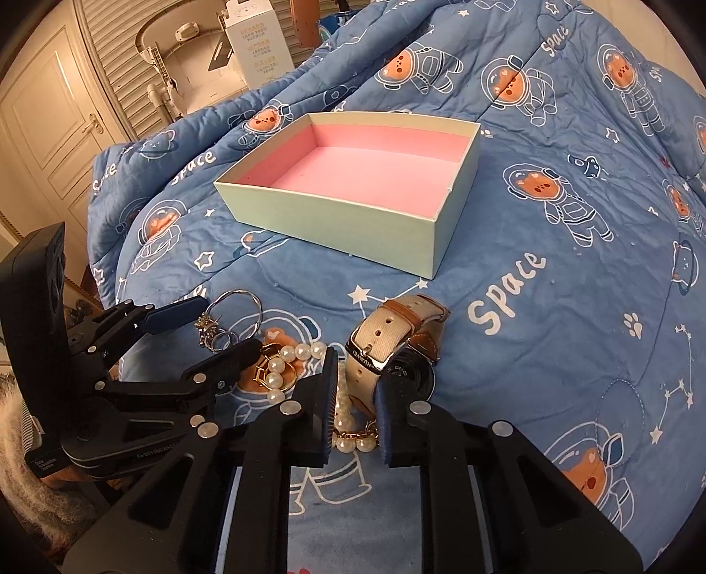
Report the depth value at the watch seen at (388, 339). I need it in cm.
Approx. 9.4 cm.
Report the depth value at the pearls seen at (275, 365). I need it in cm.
Approx. 14.3 cm.
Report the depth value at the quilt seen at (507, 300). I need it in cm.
Approx. 14.5 cm.
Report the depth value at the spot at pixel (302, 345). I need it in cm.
Approx. 15.0 cm.
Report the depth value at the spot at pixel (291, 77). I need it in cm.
Approx. 32.8 cm.
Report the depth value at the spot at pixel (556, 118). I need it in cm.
Approx. 21.9 cm.
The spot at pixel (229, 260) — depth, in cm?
Approx. 21.3 cm.
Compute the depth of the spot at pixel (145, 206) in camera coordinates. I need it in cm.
Approx. 27.2 cm.
